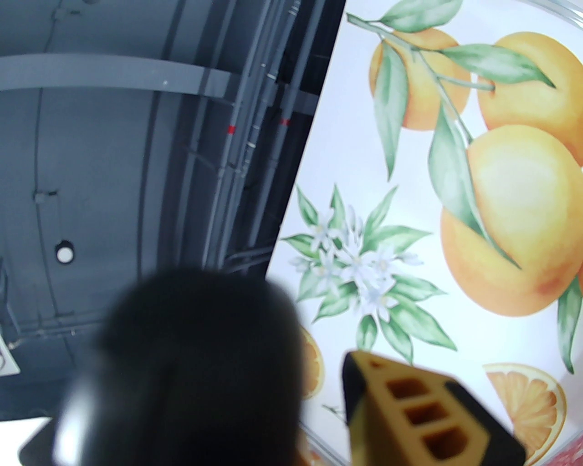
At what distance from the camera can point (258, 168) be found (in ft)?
9.096

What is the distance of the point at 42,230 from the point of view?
2140 millimetres

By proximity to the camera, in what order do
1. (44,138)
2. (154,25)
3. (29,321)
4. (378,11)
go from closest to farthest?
1. (378,11)
2. (44,138)
3. (154,25)
4. (29,321)

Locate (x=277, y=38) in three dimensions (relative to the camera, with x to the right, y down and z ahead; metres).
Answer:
(0.029, -1.363, 1.987)

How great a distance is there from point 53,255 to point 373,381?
123.12 inches

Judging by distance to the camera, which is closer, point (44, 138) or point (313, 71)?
point (44, 138)

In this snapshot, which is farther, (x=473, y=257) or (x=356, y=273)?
(x=356, y=273)

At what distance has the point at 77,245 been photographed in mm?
2456

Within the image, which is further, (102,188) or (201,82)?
(102,188)

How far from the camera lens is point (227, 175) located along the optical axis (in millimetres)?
2240

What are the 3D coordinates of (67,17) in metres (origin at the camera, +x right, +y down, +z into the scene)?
(-1.577, -1.541, 1.431)

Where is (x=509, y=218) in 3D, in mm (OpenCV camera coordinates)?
(376, 0, 367)

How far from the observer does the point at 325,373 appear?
691mm

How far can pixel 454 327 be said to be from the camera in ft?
1.472

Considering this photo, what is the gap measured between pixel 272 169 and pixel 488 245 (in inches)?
95.68

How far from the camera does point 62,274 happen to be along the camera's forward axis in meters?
2.442

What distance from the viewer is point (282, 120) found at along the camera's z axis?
8.415 ft

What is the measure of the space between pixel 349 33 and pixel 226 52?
214.6 centimetres

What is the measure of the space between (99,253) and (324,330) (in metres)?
2.715

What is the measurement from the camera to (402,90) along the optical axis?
0.483 metres

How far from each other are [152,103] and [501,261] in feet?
8.772

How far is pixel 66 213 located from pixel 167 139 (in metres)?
1.191

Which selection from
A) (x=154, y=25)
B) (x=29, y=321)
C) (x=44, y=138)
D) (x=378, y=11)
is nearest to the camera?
(x=378, y=11)
